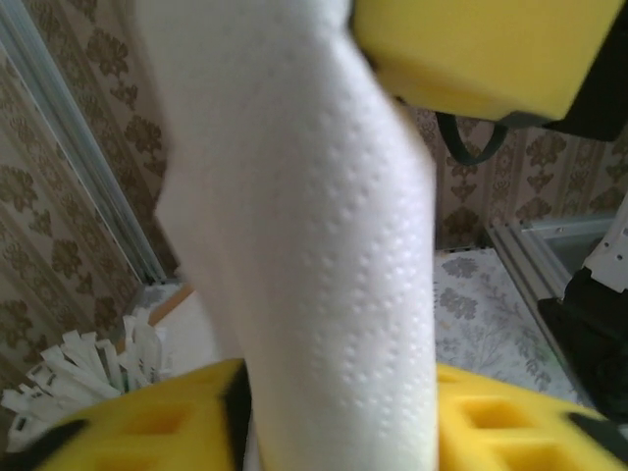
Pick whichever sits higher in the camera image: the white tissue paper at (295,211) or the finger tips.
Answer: the white tissue paper at (295,211)
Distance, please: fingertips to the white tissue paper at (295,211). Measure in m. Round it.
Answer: 0.06 metres
